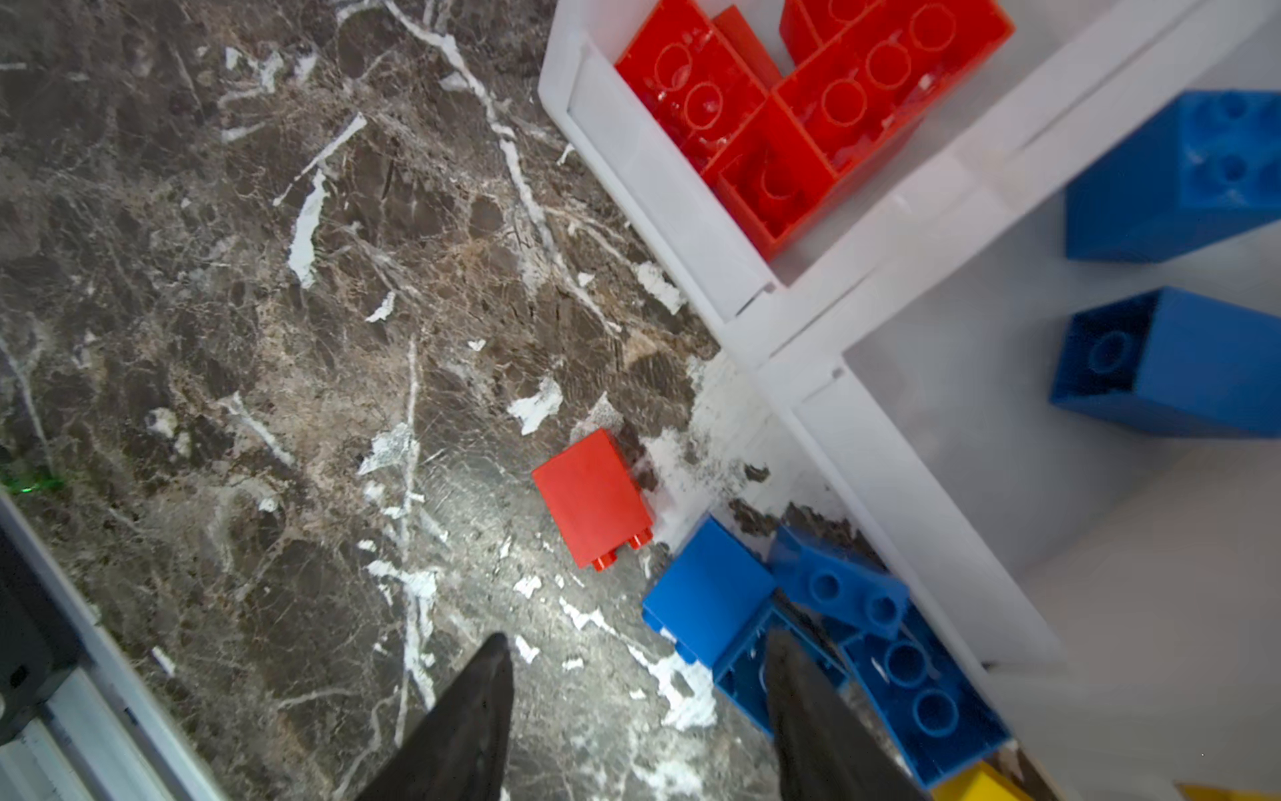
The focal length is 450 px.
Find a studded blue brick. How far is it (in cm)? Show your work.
Position in the image: (714, 588)
Edge pixels: (673, 635), (745, 548)
Size in the image = √((745 - 673)² + (635 - 548)²) = 113 px
Actual size ≈ 3.8 cm
Depth = focal length · actual size / size in the image = 450 · 3.8 / 113 = 15.1 cm
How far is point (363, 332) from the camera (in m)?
0.196
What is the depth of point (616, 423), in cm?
18.1
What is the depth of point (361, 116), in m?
0.202
